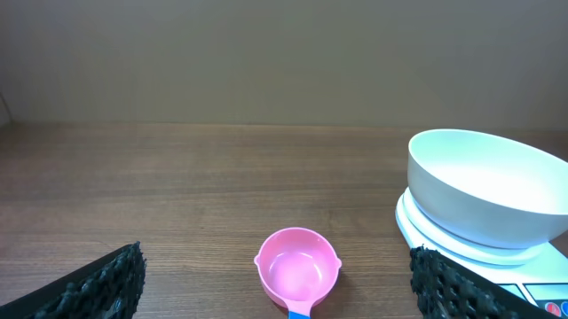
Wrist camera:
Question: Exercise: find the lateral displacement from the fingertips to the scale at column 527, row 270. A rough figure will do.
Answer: 9 in to the right.

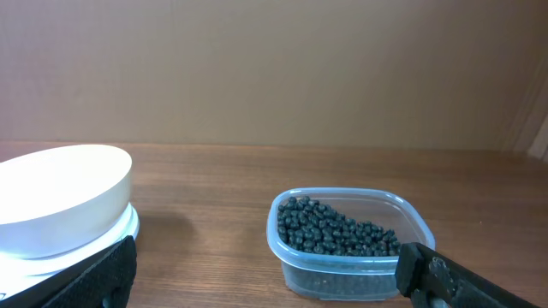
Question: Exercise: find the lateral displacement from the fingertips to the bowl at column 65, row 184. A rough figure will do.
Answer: 11 in to the left.

